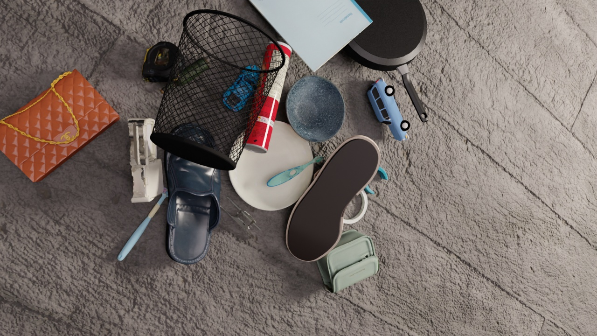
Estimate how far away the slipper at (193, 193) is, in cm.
78.9
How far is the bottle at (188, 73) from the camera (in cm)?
80.8
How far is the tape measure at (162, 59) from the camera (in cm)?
77.6
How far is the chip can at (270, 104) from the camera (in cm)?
83.1
